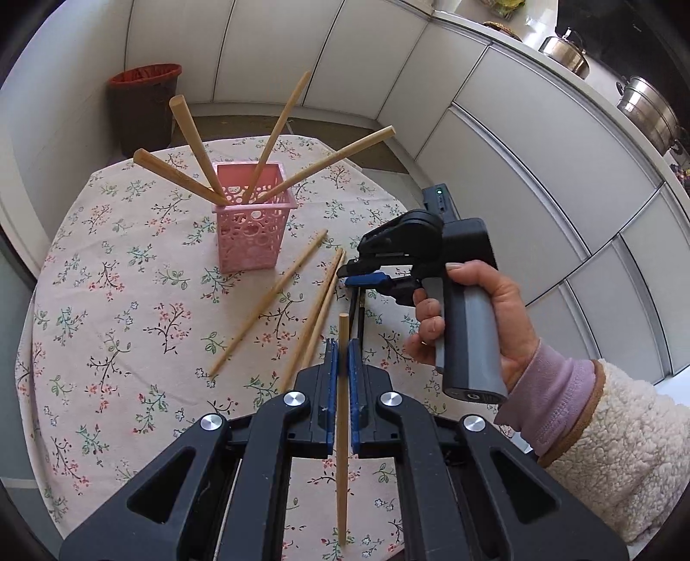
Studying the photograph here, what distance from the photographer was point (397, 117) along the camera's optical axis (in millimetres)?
1064

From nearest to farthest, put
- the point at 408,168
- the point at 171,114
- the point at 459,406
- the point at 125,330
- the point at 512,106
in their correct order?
the point at 125,330 < the point at 459,406 < the point at 512,106 < the point at 171,114 < the point at 408,168

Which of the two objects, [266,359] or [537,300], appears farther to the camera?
[537,300]

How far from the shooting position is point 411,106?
970 mm

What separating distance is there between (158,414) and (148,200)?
0.927ft

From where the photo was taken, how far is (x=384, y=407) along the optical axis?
0.239 feet

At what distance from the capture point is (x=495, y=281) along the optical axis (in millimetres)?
173

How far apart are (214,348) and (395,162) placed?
1.17 meters

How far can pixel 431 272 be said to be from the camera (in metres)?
0.22

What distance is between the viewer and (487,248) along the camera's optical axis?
0.18 metres

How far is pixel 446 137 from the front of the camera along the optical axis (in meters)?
0.86

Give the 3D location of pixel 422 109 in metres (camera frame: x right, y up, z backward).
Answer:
(0.329, 0.732, -0.922)

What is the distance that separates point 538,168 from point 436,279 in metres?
0.70

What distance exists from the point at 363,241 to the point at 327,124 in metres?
1.15

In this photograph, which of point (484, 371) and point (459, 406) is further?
point (459, 406)

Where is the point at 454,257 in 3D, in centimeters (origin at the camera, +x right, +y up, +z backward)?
(8.7, 1.9, -19.8)

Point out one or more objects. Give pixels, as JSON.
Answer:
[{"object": "desk", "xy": [108, 345]}]

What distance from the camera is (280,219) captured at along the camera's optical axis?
0.24m
